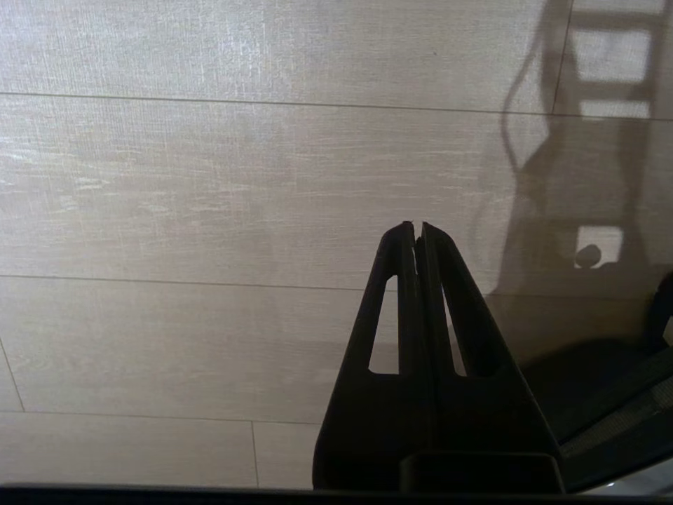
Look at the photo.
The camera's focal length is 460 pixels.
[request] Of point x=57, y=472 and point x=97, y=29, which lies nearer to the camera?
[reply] Point x=97, y=29
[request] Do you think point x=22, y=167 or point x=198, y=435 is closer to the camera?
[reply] Point x=22, y=167
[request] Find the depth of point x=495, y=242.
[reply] Roughly 48.2 centimetres
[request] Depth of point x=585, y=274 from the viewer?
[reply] Roughly 48.6 centimetres
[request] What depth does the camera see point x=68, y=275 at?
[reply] Roughly 54.5 centimetres
